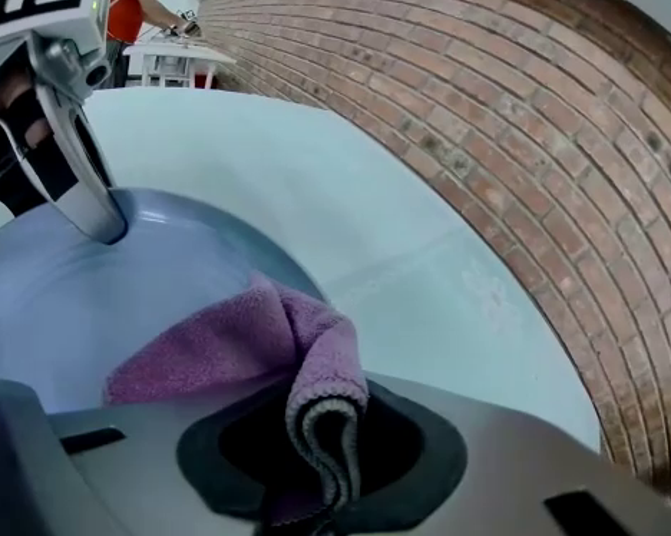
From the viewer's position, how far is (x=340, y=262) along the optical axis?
0.663 feet

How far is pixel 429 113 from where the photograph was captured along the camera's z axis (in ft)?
1.501

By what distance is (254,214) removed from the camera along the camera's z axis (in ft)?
0.637

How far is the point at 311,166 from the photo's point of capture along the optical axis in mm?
304

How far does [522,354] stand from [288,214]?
14.50 inches

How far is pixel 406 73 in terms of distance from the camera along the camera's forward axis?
0.454 metres

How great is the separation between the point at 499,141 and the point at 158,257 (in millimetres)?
607

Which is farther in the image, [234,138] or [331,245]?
[234,138]

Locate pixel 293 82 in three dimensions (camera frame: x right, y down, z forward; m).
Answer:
(-0.178, -0.798, 0.747)

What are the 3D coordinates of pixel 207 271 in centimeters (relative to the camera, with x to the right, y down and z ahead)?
(-8.9, 0.3, 13.7)

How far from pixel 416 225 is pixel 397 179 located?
0.156 m

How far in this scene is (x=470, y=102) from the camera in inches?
15.01

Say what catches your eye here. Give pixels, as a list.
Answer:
- red shirt (128, 7)
- purple cloth (250, 340)

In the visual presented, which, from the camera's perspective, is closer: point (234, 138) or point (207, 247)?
point (207, 247)

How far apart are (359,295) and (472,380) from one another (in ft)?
0.469

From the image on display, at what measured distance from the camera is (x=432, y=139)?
476 millimetres

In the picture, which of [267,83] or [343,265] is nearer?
[343,265]

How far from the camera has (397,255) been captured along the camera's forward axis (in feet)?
0.821
